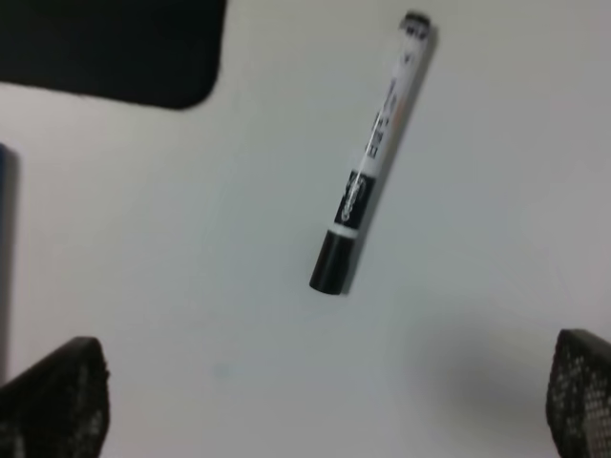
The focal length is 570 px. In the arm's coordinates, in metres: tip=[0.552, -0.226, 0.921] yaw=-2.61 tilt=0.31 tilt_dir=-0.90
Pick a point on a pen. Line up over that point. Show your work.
Pen: pixel (327, 281)
Going straight down, the gripper lands at: (327, 266)
Offset right in the image ≈ 0.000 m
Offset up in the image ≈ -0.008 m
Image right, in the arm's axes = (cos(yaw), sin(yaw)) = (cos(-2.61), sin(-2.61)) = (-0.862, -0.507)
Image up, in the arm's axes = (-sin(yaw), cos(yaw)) = (0.507, -0.862)
Move = offset right × image right + offset up × image up = 0.000 × (-0.862, -0.507) + (-0.008) × (0.507, -0.862) = (-0.004, 0.007) m
Target = tip + move = (0.552, -0.226) + (-0.004, 0.007) = (0.548, -0.219) m
Distance to move = √((-0.004)² + 0.007²) = 0.008 m
Already lined up (within 0.02 m)? 0.008 < 0.02, so yes
